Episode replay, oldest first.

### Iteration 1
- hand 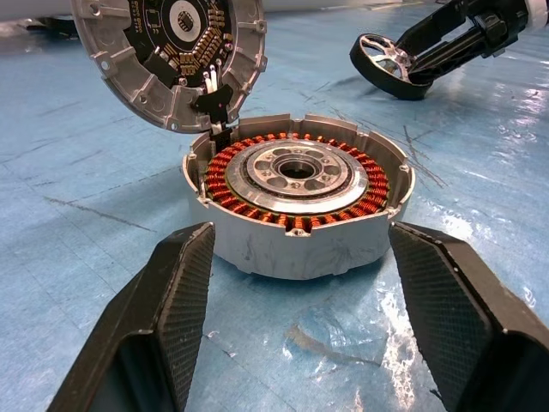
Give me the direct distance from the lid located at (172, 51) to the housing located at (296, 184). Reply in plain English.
~3.0 inches
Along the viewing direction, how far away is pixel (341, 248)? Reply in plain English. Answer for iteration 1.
Around 4.6 inches.
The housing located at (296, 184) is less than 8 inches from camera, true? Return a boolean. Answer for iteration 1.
True

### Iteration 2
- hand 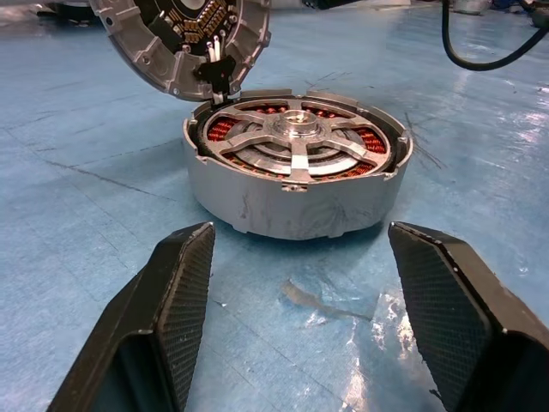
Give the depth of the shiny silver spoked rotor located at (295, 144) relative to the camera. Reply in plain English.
5.5 inches from the camera.
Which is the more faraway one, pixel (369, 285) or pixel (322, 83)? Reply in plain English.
Looks like pixel (322, 83).
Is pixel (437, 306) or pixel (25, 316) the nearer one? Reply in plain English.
Pixel (437, 306), I think.
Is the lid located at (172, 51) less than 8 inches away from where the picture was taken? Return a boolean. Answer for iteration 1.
True

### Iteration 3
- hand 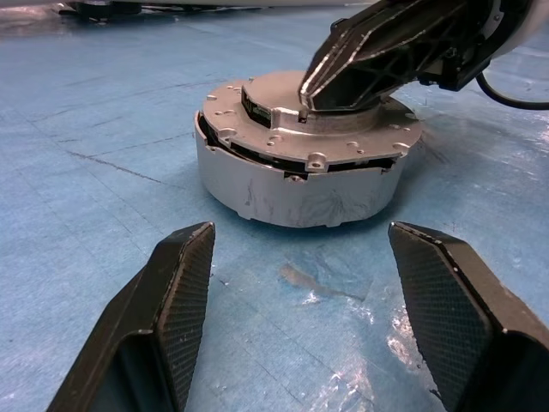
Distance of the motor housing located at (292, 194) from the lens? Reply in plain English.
Looks like 4.8 inches.
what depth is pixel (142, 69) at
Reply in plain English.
The camera is 12.2 inches from pixel (142, 69).
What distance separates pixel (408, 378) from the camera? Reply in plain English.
I'd estimate 3.7 inches.
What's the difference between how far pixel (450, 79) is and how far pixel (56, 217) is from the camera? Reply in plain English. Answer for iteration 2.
Something like 8.7 inches.
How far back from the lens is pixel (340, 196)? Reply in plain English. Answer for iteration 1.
Roughly 5.2 inches.
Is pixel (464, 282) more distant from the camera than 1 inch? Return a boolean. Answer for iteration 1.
True
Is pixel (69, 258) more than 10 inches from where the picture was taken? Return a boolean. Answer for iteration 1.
False
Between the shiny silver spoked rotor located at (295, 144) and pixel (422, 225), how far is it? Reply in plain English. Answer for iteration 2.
Close to 2.6 inches.
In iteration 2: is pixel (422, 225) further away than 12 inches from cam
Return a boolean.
False
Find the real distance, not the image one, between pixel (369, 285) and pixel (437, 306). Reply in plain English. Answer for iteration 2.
Roughly 1.6 inches.
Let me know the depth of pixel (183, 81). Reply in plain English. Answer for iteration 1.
5.8 inches.
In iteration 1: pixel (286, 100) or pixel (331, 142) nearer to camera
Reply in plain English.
I'd say pixel (331, 142).
